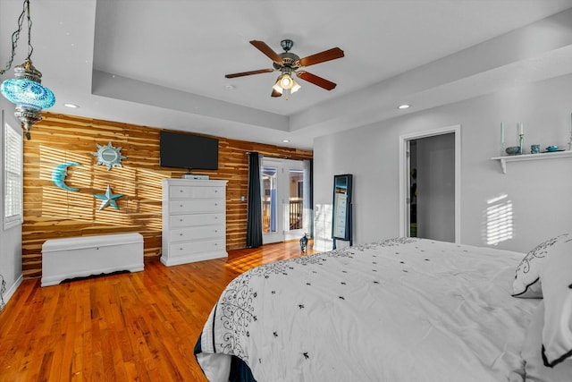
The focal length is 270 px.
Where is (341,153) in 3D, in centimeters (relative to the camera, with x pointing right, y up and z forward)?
(101, 68, 486)

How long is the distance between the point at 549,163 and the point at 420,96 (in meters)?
1.45

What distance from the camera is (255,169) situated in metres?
5.73

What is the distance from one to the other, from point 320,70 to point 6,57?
2.91 metres

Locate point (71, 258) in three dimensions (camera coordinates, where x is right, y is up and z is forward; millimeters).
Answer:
(-2833, -887, 3541)

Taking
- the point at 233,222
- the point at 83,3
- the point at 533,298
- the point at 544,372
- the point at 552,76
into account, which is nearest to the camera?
the point at 544,372

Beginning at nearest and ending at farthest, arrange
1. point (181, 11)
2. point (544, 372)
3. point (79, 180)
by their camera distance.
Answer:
1. point (544, 372)
2. point (181, 11)
3. point (79, 180)

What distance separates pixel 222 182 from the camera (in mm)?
4910

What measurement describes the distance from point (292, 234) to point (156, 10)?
5.32 m

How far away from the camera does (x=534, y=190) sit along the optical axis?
9.26 ft

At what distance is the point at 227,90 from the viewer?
3658mm

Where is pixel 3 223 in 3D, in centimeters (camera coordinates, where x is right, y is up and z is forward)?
(-303, -34, 286)

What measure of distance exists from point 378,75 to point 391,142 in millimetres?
1194

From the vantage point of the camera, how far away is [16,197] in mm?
3359

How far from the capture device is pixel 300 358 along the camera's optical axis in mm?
1041

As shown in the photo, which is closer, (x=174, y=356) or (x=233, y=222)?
(x=174, y=356)

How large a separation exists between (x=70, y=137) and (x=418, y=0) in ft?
15.2

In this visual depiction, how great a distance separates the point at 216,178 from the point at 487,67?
4.43m

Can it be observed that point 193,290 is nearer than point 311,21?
No

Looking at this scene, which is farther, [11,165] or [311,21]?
[11,165]

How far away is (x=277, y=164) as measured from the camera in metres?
6.30

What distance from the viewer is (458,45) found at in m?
2.59

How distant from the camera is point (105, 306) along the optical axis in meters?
2.77
